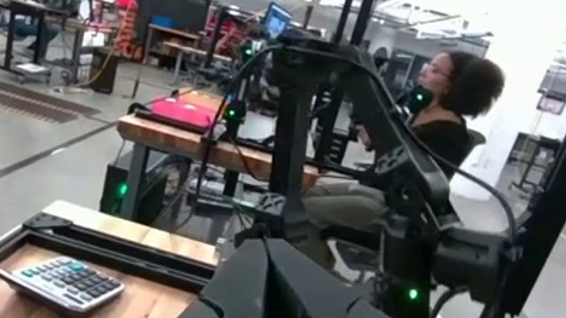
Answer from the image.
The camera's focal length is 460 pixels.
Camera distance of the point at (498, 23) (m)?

around 4.778 metres

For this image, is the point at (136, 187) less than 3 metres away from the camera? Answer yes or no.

yes

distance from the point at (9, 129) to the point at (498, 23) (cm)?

around 465.4 centimetres

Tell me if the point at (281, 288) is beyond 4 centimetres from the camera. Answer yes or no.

yes

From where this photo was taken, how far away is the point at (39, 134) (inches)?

around 150.4 inches

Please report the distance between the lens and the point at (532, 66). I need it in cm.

around 478.6 centimetres

